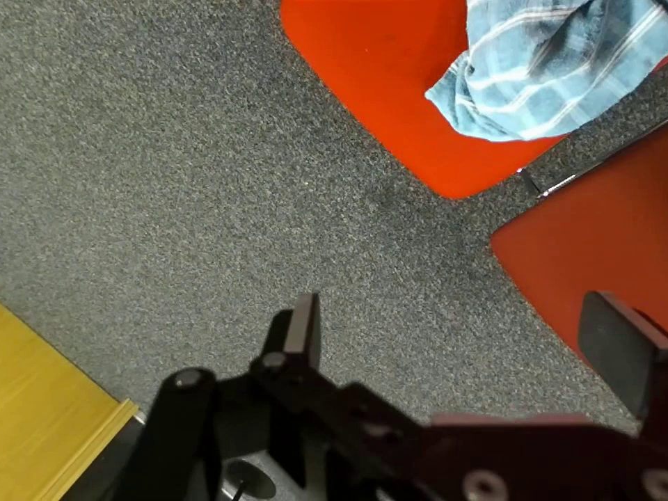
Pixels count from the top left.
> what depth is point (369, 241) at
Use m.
1.429 metres or so.
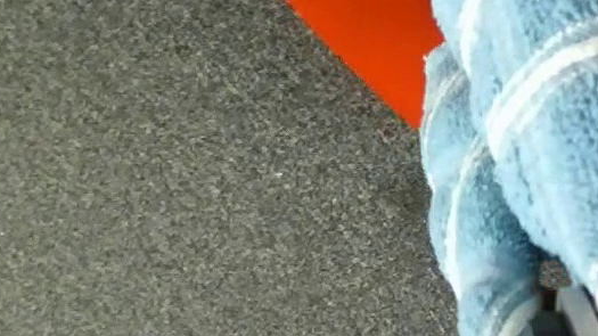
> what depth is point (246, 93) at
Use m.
1.359 metres or so.
